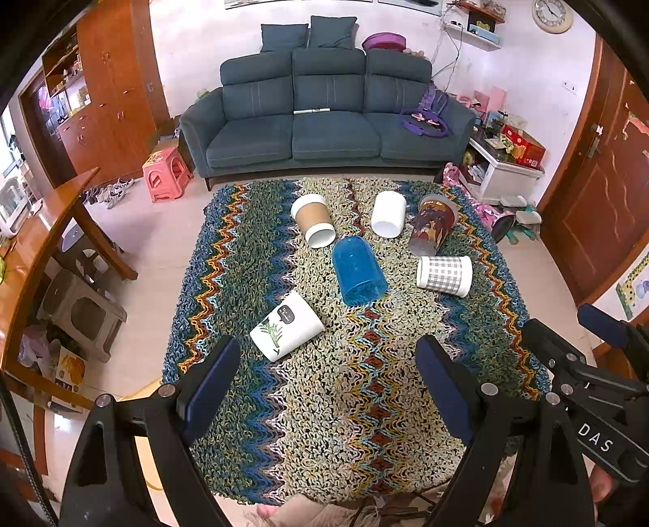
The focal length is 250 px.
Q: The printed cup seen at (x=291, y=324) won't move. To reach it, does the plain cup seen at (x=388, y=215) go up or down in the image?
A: down
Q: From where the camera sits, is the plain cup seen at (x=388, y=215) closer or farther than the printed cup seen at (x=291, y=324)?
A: farther
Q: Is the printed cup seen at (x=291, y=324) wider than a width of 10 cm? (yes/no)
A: no
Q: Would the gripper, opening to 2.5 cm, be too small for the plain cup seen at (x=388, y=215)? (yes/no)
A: yes
